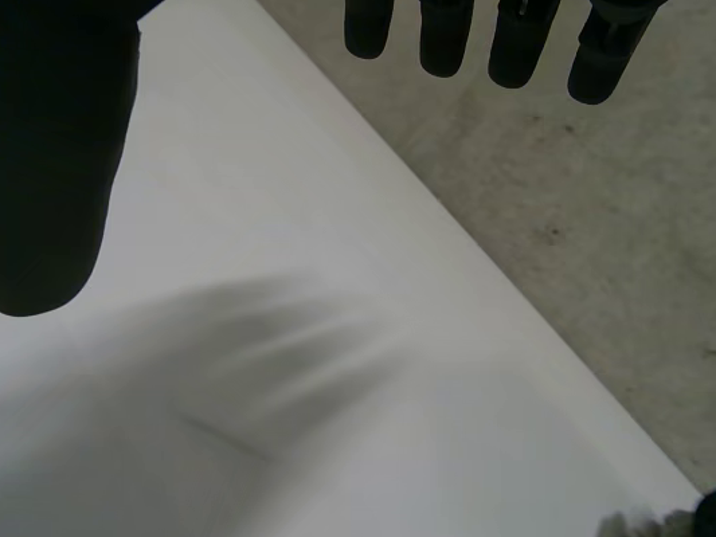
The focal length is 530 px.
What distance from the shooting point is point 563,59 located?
60.0cm

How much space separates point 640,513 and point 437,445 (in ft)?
0.773

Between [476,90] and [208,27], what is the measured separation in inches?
12.62

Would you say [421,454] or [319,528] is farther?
[421,454]

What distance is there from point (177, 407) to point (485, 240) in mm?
524

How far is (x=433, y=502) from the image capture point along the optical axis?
257mm

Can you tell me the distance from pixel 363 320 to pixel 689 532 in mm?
244

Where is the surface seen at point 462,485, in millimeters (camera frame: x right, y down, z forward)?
(56, 115, 283)

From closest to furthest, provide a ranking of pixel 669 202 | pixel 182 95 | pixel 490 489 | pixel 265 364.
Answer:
pixel 265 364 < pixel 490 489 < pixel 182 95 < pixel 669 202

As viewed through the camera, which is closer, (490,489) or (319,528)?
(319,528)

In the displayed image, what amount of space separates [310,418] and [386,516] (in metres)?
0.053

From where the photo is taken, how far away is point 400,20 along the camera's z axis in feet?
2.248

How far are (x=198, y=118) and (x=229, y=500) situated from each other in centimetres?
27.7

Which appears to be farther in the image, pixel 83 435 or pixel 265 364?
pixel 265 364

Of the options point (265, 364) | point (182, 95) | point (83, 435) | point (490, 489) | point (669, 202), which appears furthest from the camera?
point (669, 202)

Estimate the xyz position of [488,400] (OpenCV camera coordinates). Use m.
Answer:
(0.091, 0.092, 0.372)

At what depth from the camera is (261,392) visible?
9.07 inches

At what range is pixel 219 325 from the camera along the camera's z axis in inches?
9.55

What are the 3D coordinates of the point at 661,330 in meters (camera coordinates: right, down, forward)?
(0.329, 0.068, 0.579)

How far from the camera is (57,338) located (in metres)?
0.183

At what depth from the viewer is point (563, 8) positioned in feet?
1.945

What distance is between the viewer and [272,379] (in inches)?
9.49

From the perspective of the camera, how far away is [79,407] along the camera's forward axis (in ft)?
0.564
